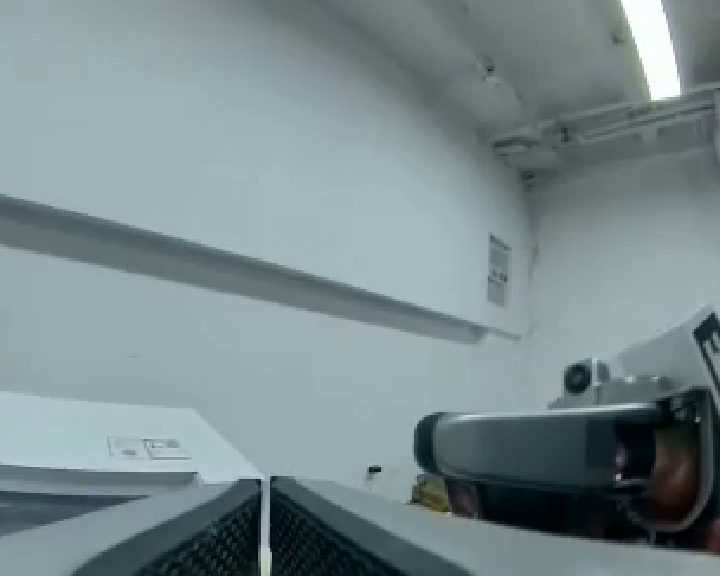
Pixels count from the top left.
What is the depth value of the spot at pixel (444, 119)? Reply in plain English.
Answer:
That's 2.62 m.
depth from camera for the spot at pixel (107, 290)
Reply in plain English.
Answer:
The spot at pixel (107, 290) sits about 1.17 m away.
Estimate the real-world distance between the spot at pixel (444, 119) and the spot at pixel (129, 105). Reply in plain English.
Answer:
The distance is about 2.19 m.
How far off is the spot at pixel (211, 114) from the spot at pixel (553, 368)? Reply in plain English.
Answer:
My estimate is 3.37 m.
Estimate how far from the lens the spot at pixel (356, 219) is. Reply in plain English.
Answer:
It's 1.91 m away.
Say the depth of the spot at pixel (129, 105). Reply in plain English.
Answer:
Maybe 1.11 m.
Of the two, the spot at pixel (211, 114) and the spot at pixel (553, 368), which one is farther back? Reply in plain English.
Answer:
The spot at pixel (553, 368), by depth.
